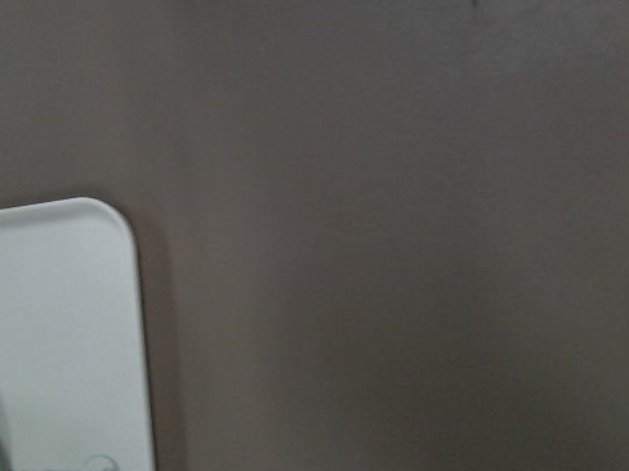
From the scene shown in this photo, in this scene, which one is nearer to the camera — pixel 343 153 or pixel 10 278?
pixel 343 153

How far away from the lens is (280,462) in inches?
12.98

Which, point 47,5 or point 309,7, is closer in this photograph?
point 309,7

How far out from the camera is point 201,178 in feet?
1.122

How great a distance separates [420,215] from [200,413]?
16.9cm

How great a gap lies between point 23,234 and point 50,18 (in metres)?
0.136

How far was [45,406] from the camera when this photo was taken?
1.191ft

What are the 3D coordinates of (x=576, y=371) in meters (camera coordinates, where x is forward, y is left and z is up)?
(0.294, -0.127, -0.066)

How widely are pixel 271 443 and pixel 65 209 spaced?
187 mm

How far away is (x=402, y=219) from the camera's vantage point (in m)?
0.315

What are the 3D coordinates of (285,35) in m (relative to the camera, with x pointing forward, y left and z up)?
(0.330, 0.016, 0.110)

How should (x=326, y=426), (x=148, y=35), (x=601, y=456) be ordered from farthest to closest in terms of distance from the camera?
(x=148, y=35)
(x=326, y=426)
(x=601, y=456)

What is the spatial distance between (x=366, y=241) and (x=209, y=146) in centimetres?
10.6

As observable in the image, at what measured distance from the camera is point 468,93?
307 mm

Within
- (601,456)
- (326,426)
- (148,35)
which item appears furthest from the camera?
(148,35)

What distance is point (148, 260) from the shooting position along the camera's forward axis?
35.0 centimetres

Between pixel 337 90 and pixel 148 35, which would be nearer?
pixel 337 90

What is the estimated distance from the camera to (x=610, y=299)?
0.956ft

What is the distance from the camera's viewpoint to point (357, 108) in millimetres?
321

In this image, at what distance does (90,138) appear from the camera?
35.9 centimetres

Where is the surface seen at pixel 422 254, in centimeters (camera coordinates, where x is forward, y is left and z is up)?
(31.2, -5.6, -1.0)

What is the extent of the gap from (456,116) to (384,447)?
0.177 m

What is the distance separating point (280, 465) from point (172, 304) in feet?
0.363
